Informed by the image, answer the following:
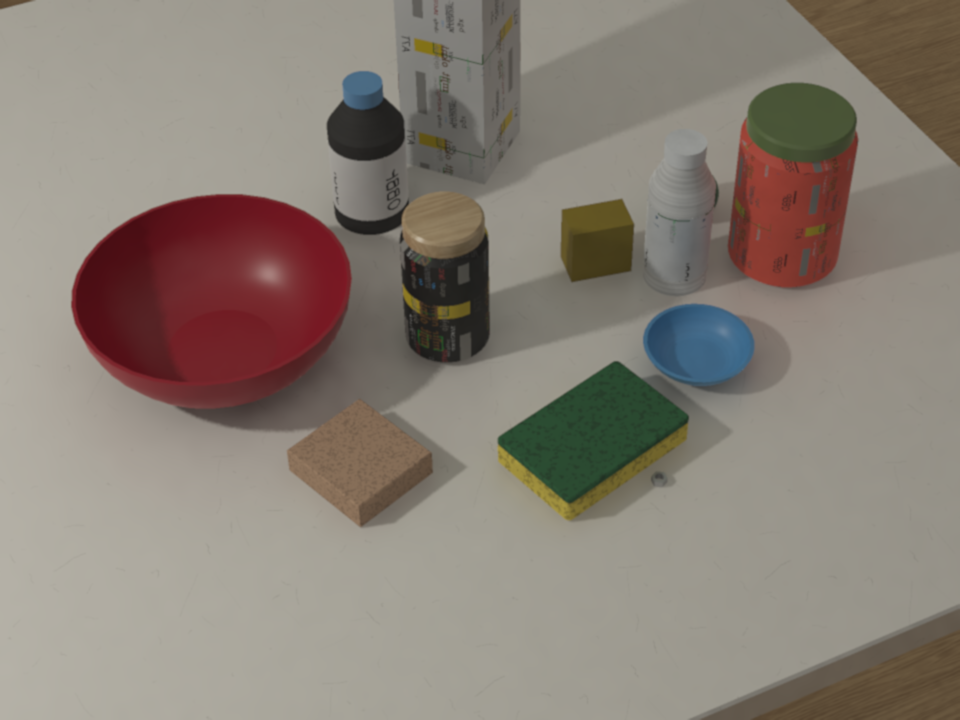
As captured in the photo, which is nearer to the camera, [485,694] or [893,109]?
[485,694]

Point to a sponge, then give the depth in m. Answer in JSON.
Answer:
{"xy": [592, 439], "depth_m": 1.208}

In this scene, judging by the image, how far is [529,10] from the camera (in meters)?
1.60

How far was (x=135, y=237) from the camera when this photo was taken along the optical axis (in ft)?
4.32

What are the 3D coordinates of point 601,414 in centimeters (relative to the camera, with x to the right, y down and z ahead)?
(8.3, 3.7, 122.4)

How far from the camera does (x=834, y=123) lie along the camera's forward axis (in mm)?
1266

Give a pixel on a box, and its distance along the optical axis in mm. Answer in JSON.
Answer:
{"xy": [360, 462], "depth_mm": 1200}

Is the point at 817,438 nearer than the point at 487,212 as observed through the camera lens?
Yes

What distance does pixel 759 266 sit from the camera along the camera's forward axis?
1.33 meters

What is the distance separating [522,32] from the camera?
5.184 ft

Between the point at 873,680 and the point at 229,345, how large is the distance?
1.09 meters

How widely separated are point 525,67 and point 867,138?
29.8cm

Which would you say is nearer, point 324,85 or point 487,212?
point 487,212

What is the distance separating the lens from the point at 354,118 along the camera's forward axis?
1329 mm

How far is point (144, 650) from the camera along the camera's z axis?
3.682ft

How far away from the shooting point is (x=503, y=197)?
1.42m

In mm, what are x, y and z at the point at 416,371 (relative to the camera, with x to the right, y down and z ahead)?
(-46, 8, 1290)

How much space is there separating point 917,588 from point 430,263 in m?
0.39

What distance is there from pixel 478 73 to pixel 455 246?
203 mm
